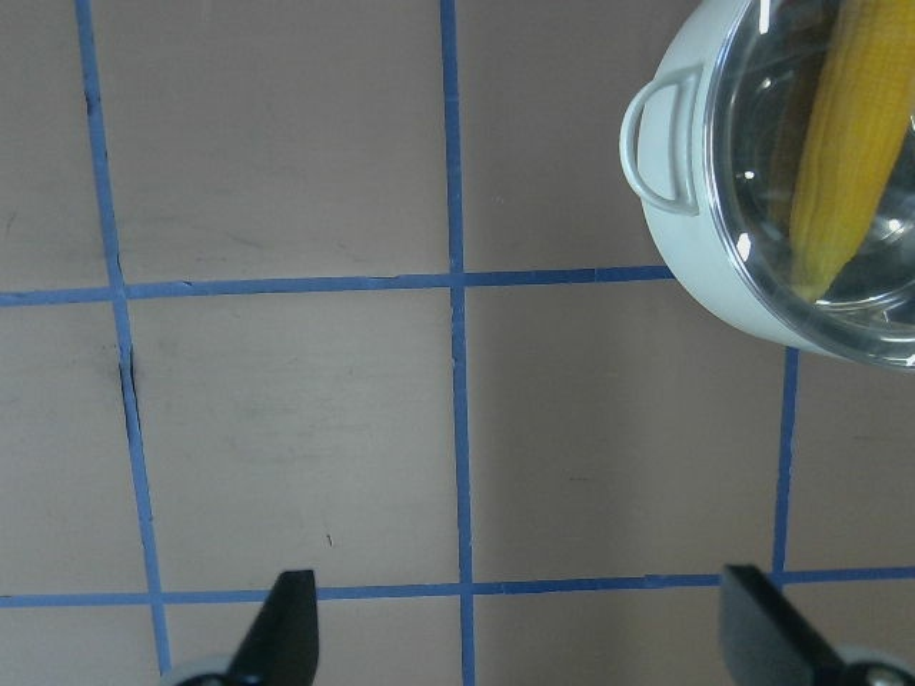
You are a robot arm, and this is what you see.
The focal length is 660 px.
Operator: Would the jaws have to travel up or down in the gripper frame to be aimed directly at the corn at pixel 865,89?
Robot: up
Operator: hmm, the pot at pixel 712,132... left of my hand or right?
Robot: right
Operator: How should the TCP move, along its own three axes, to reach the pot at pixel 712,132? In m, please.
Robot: right: 0.110 m, up: 0.143 m, forward: 0.176 m
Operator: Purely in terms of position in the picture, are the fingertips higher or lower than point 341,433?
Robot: lower
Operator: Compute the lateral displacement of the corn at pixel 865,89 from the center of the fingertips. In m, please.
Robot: right: 0.207 m
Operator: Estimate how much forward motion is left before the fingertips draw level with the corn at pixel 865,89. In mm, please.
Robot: approximately 215 mm
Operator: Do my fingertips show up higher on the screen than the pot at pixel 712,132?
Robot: no
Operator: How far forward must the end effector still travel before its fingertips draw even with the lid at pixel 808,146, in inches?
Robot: approximately 9.4 in
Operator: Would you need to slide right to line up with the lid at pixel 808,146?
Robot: yes
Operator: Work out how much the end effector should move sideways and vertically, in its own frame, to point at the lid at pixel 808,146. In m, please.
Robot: right: 0.189 m, up: 0.149 m
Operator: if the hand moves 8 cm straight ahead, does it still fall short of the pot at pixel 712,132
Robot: yes
